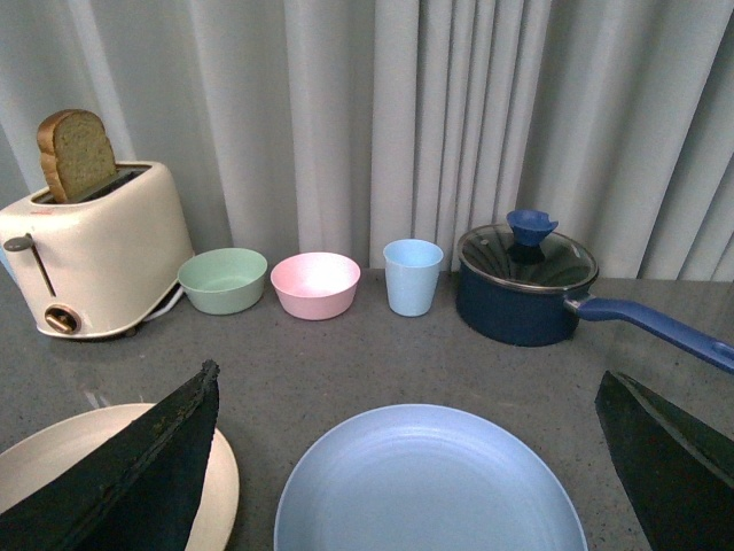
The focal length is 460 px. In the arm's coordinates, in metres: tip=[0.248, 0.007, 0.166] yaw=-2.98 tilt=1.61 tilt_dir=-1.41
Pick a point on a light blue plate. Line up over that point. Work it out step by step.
Light blue plate: at (424, 483)
Going straight down, the gripper lands: below the image
Gap right in the image ~ 0.032 m
Gap up in the image ~ 0.178 m
Image right, in the arm's axes = (cos(yaw), sin(yaw)) = (cos(-2.98), sin(-2.98)) = (-0.987, -0.161)
Image up, in the arm's axes = (-sin(yaw), cos(yaw)) = (0.161, -0.987)
Move = gap right * image right + gap up * image up = 0.032 * (-0.987, -0.161) + 0.178 * (0.161, -0.987) = (-0.003, -0.181) m
Target = tip + move = (0.248, 0.007) + (-0.003, -0.181) = (0.245, -0.174) m
Distance to move = sqrt((-0.003)**2 + (-0.181)**2) = 0.181 m
Lined up to begin with (within 0.02 m)? 0.181 >= 0.02, so no
